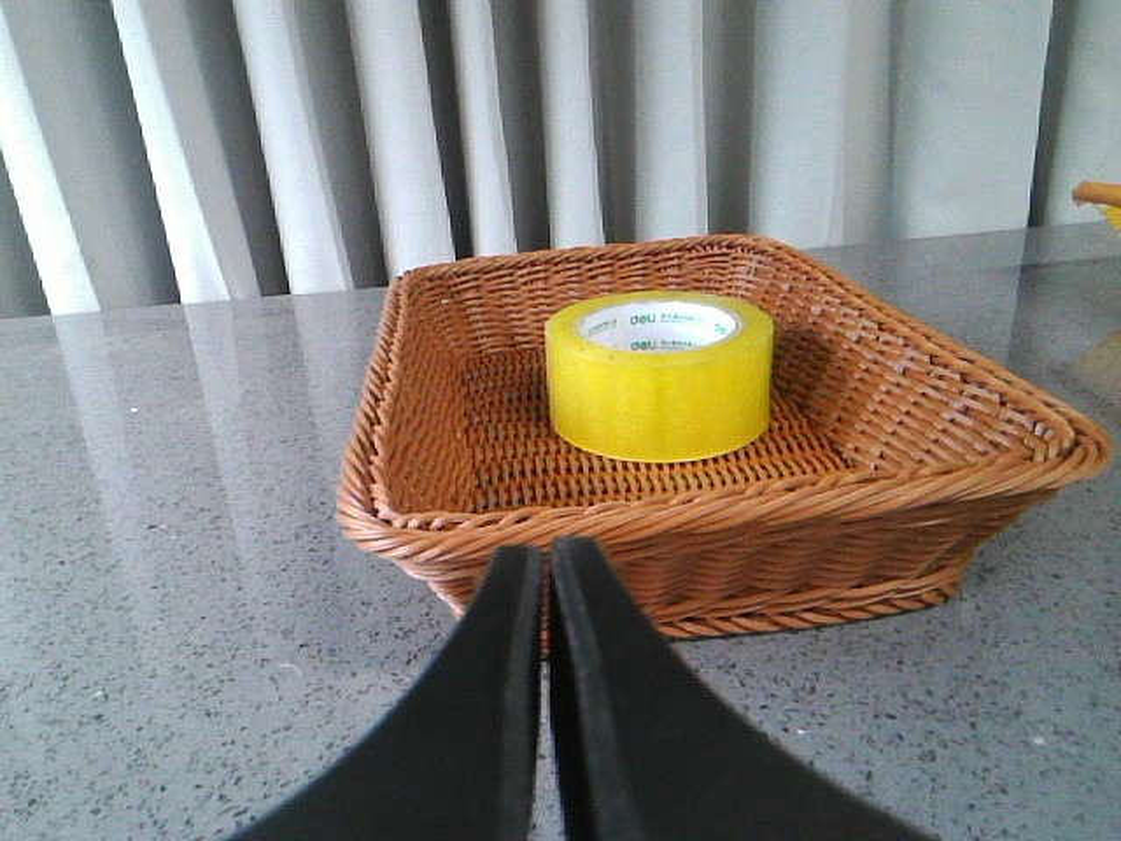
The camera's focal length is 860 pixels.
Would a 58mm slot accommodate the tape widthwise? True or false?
false
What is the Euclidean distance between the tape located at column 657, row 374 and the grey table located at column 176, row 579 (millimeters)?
214
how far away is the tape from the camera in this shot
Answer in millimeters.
370
